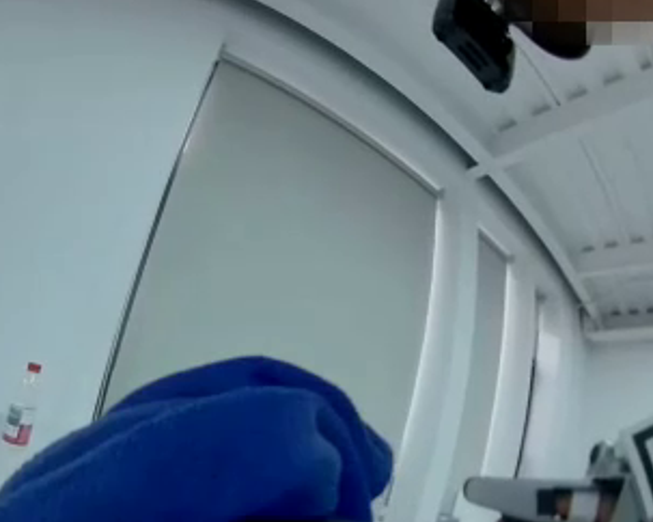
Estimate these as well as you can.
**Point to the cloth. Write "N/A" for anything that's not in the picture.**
[192, 462]

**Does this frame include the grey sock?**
no

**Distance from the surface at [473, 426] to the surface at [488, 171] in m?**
1.6 m

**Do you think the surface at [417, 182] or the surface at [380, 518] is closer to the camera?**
the surface at [380, 518]

